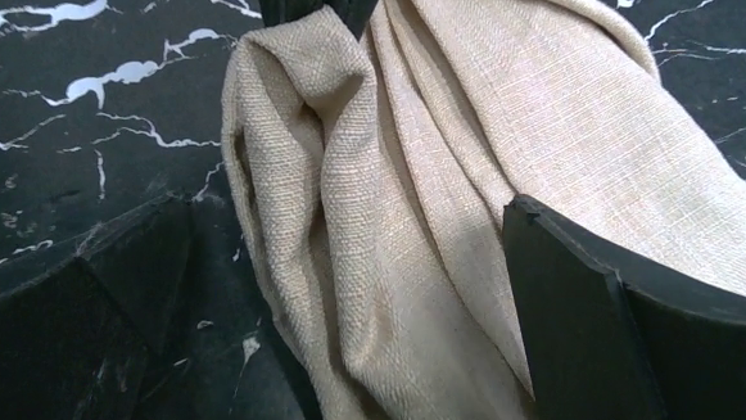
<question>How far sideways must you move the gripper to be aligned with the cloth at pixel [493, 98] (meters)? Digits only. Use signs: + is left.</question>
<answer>-0.047</answer>
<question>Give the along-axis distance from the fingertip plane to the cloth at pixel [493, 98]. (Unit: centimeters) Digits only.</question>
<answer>4.2</answer>
